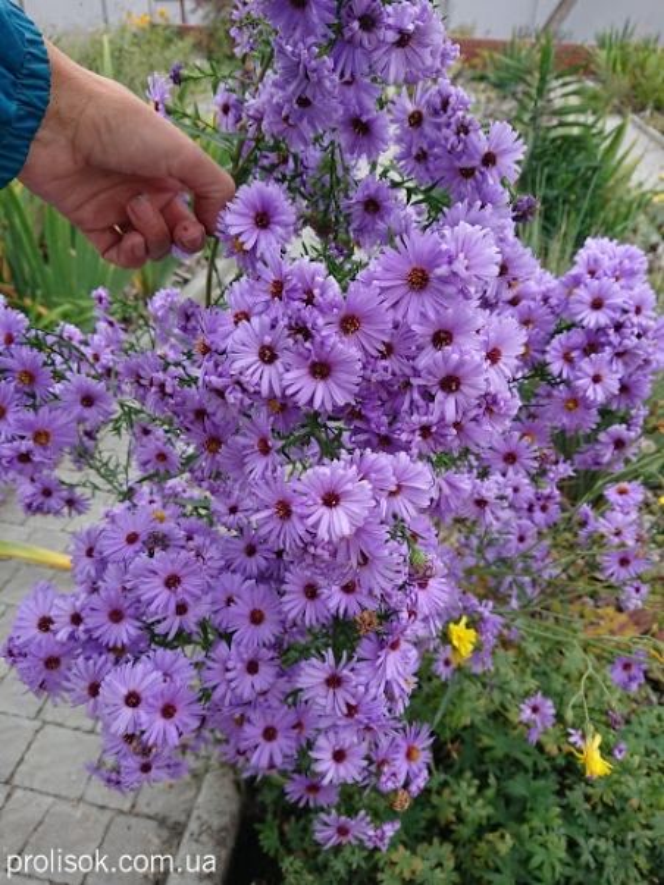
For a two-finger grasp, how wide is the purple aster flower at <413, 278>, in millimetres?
roughly 39 millimetres
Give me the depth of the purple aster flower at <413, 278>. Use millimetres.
roughly 534 millimetres
